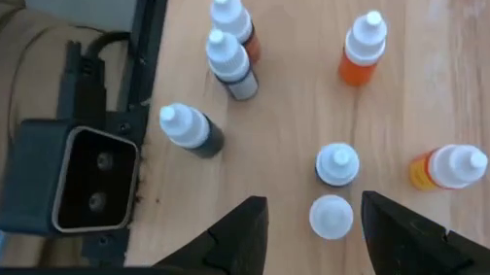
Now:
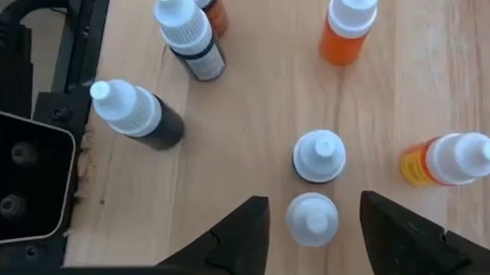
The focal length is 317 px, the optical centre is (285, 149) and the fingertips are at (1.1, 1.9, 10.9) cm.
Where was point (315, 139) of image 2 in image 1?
[333, 150]
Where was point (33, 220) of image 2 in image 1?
[108, 213]
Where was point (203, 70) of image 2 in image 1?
[241, 92]
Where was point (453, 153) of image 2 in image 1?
[448, 162]
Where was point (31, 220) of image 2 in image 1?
[107, 213]
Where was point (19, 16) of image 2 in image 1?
[97, 51]
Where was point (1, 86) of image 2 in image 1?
[87, 109]
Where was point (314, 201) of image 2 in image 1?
[333, 202]
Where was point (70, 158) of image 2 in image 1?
[133, 165]
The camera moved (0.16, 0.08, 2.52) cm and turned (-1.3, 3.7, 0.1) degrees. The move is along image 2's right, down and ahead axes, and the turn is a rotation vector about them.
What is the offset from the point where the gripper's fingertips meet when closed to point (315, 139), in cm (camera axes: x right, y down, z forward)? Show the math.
In image 1: (333, 150)
Lens distortion: small
Corrected for the turn = (333, 150) rotated by (1.3, -3.7, -0.1) degrees = (312, 143)
Disparity in y = 143 - 139 = 4 px, too small to triangulate
Depth by eye: about 9.5 cm
Right of the camera = (x - centre x) * depth / focal length = (315 - 285) * 9.5 / 317 = 0.9 cm
Down from the camera = (y - centre y) * depth / focal length = (139 - 149) * 9.5 / 317 = -0.3 cm
Offset = (right, down, depth) - fingertips = (0.9, -0.3, 9.5) - (1.1, 1.9, 10.9) = (-0.2, -2.2, -1.4) cm
Between the fingers? no
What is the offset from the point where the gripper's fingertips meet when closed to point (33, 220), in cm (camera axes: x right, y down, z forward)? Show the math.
In image 1: (108, 213)
Lens distortion: small
Corrected for the turn = (108, 213) rotated by (1.3, -3.7, -0.1) degrees = (81, 208)
Disparity in x = 81 - 33 = 48 px
Pixels from centre = 81 - 285 = -204 px
Depth = (focal length * move right - pixels from centre * move ahead) / disparity = (317 * 0.16 - (-204) * 2.52) / 48 = (50.72 - (-514.08)) / 48 = 564.8 / 48 = 11.8 cm
Right of the camera = (x - centre x) * depth / focal length = (33 - 285) * 11.8 / 317 = -9.4 cm
Down from the camera = (y - centre y) * depth / focal length = (220 - 149) * 11.8 / 317 = 2.6 cm
Offset = (right, down, depth) - fingertips = (-9.4, 2.6, 11.8) - (1.1, 1.9, 10.9) = (-10.5, 0.7, 0.9) cm
Between the fingers? no
